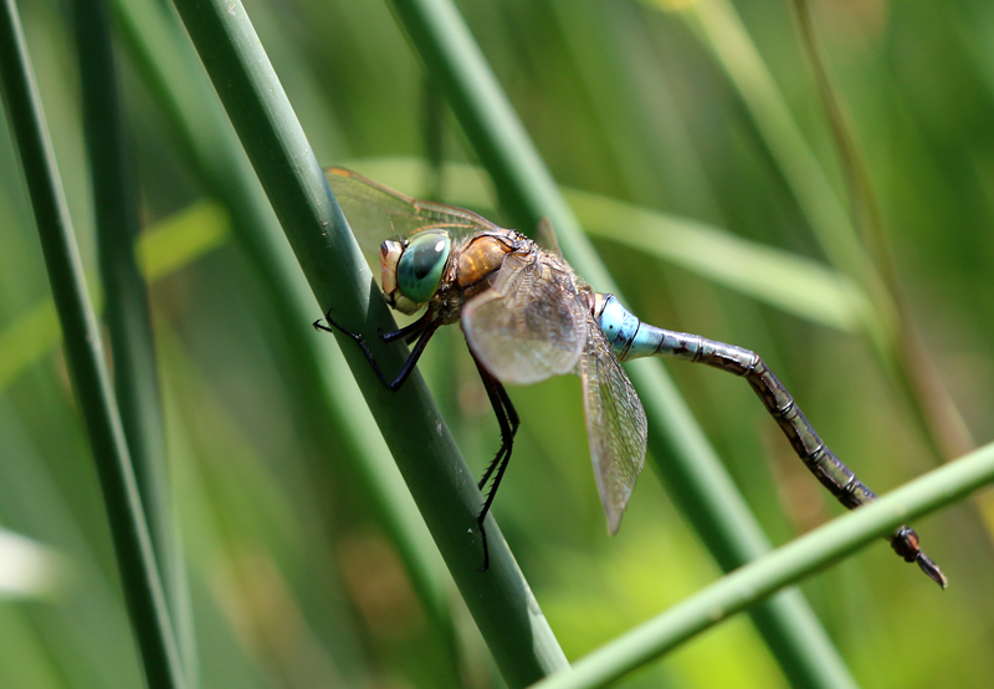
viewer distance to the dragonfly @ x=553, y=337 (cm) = 8.1
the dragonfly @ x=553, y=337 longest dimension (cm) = 6.7
